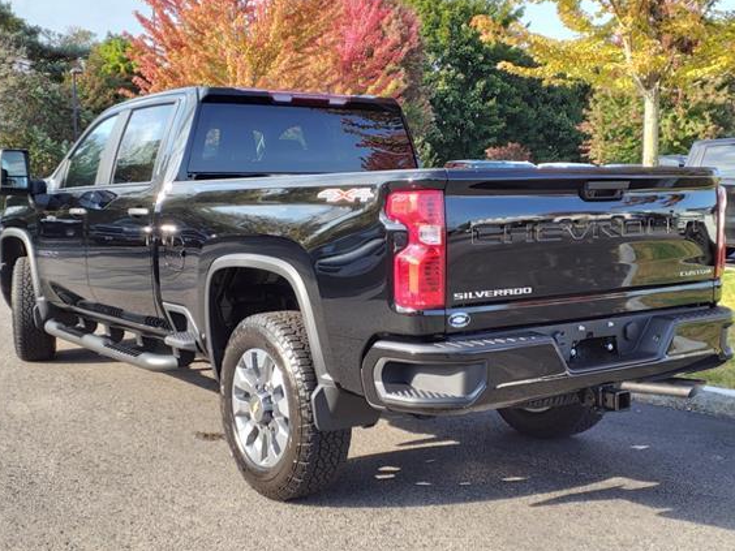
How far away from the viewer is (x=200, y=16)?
575 inches

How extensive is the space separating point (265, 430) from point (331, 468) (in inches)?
15.6

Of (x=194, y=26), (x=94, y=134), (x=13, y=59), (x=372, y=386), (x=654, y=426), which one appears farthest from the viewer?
(x=13, y=59)

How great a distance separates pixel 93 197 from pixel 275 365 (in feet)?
7.59

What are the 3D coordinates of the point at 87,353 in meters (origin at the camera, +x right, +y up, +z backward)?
(-2.44, -0.68, -7.05)

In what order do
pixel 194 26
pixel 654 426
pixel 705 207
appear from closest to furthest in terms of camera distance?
pixel 705 207, pixel 654 426, pixel 194 26

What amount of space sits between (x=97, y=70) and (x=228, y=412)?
4156 centimetres

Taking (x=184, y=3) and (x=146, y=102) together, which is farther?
(x=184, y=3)

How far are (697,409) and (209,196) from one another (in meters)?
3.42

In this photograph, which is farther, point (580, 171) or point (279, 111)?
point (279, 111)

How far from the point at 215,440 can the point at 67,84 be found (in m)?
38.4

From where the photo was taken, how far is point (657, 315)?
3.70 metres

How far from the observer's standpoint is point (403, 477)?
4129 mm

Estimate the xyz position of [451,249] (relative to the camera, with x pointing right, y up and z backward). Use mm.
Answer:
(321, 100, -3093)

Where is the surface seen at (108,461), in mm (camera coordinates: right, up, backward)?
(-1387, -999, -4347)

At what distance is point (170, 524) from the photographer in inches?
140

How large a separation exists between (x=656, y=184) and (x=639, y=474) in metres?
1.52

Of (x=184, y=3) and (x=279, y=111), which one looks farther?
(x=184, y=3)

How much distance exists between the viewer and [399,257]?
10.2 feet

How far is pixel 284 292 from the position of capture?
13.9 feet

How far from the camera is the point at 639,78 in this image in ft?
37.7

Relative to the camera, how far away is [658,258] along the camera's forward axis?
371cm

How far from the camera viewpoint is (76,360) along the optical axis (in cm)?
679
